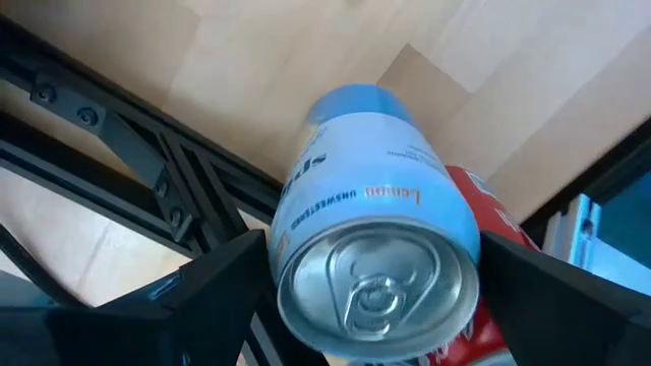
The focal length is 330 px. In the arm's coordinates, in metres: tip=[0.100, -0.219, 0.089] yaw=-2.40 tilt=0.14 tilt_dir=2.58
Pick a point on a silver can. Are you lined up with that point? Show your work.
Silver can: at (371, 255)
Going straight down, the gripper lands at: (358, 243)
Offset right in the image ≈ -0.001 m
Offset up in the image ≈ 0.014 m, ignoring height (the point only appears below the landing spot because of the viewpoint)
Image right, in the arm's axes = (cos(yaw), sin(yaw)) = (cos(-2.40), sin(-2.40)) = (-0.737, -0.675)
Image up, in the arm's axes = (-sin(yaw), cos(yaw)) = (0.675, -0.737)
Move = offset right × image right + offset up × image up = -0.001 × (-0.737, -0.675) + 0.014 × (0.675, -0.737) = (0.010, -0.010) m
Target = tip + move = (0.100, -0.219) + (0.010, -0.010) = (0.110, -0.229) m
Length of the move = √(0.010² + (-0.010)²) = 0.014 m
Lined up (within 0.02 m)? 0.014 < 0.02, so yes
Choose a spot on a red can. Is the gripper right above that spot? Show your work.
Red can: at (487, 218)
Going straight down, the gripper lands at: (358, 243)
Offset right in the image ≈ 0.060 m
Offset up in the image ≈ -0.010 m, ignoring height (the point only appears above the landing spot because of the viewpoint)
Image right, in the arm's axes = (cos(yaw), sin(yaw)) = (cos(-2.40), sin(-2.40)) = (-0.737, -0.675)
Image up, in the arm's axes = (-sin(yaw), cos(yaw)) = (0.675, -0.737)
Move = offset right × image right + offset up × image up = 0.060 × (-0.737, -0.675) + (-0.010) × (0.675, -0.737) = (-0.051, -0.033) m
Target = tip + move = (0.100, -0.219) + (-0.051, -0.033) = (0.049, -0.252) m
Length of the move = √((-0.051)² + (-0.033)²) = 0.061 m
Lined up (within 0.02 m)? 0.061 ≥ 0.02, so no
